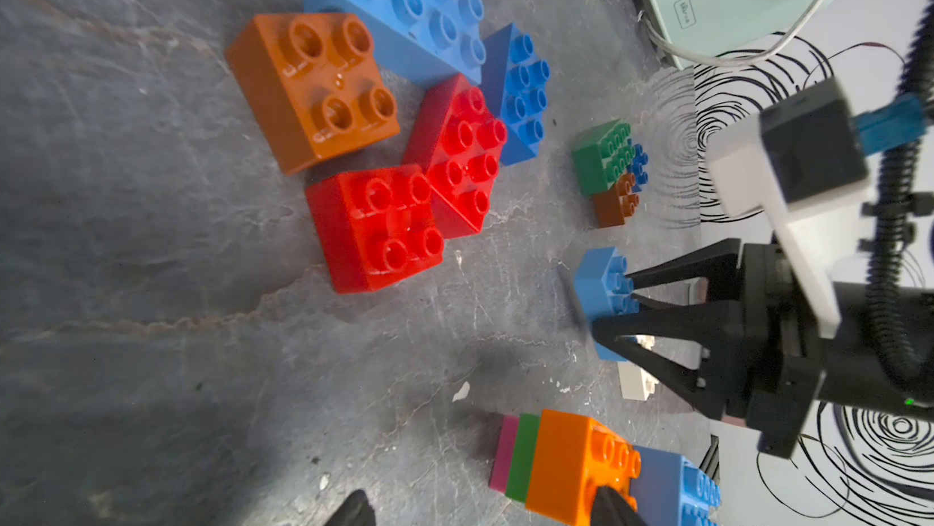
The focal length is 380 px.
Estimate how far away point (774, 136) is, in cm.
13.6
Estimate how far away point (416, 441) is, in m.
0.142
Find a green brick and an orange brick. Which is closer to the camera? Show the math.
Green brick: pixel (603, 152), depth ≈ 25.3 cm
Orange brick: pixel (302, 63), depth ≈ 9.1 cm
Compare the depths: 9.1 < 25.3
Answer: orange brick
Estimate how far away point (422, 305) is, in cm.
14.8
